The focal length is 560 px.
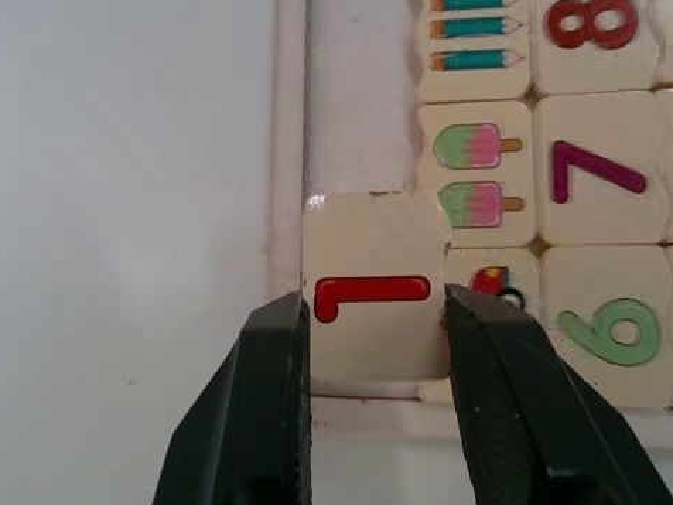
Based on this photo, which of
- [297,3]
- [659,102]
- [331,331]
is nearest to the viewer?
[331,331]

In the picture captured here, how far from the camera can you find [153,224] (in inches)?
5.80

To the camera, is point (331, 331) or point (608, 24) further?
point (608, 24)

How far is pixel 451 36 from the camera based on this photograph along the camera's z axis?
13.7 centimetres

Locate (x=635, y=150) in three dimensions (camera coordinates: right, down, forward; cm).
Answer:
(6.8, -2.3, 12.6)

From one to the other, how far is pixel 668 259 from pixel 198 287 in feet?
0.362

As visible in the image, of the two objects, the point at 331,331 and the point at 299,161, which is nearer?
the point at 331,331

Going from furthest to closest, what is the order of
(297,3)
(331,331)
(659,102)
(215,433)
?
(297,3) > (659,102) > (331,331) > (215,433)

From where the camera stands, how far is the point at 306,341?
8.8 cm

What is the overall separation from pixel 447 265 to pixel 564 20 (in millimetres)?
65

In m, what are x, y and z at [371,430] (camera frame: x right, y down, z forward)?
(0.008, 0.042, 0.131)

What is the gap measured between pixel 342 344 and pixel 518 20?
9.1 cm

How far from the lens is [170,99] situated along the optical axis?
15.1 cm

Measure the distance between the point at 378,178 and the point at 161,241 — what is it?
0.059 meters

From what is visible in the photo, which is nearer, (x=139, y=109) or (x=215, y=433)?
(x=215, y=433)

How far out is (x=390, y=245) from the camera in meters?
0.100

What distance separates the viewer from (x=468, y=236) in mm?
130

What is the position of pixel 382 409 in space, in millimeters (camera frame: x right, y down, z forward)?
(11, 37, 131)

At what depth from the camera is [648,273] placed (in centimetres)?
12.3

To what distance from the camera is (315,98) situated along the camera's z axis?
143 mm

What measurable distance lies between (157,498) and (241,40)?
0.123 meters

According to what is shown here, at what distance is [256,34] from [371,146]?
45mm

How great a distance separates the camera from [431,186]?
0.436 feet
